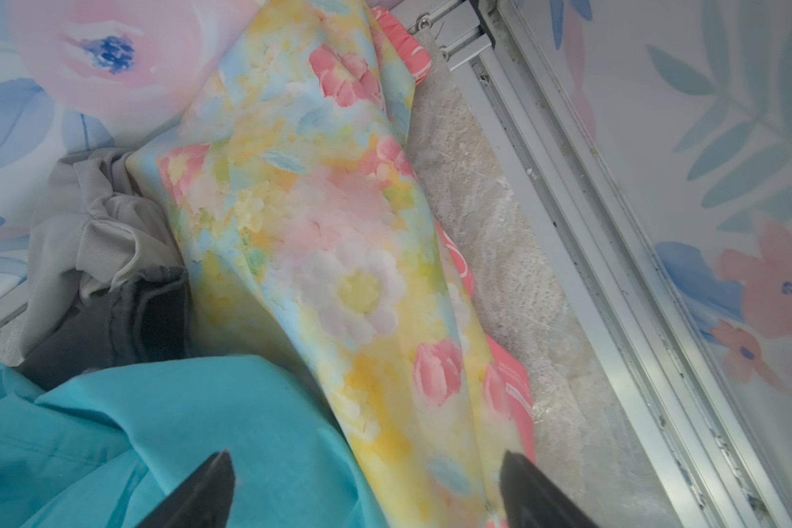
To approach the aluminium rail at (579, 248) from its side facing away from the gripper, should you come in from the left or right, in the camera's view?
right
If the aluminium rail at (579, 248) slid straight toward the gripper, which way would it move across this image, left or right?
left
